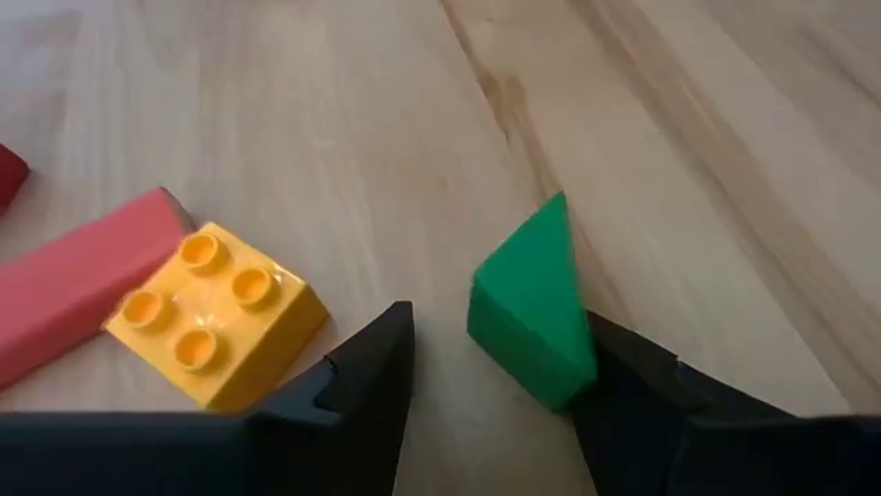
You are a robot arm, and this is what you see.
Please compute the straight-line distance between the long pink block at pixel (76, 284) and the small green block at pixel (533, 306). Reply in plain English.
The actual distance between the long pink block at pixel (76, 284) and the small green block at pixel (533, 306) is close to 0.106 m.

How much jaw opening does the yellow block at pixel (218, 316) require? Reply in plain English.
The width of the yellow block at pixel (218, 316) is 0.037 m.

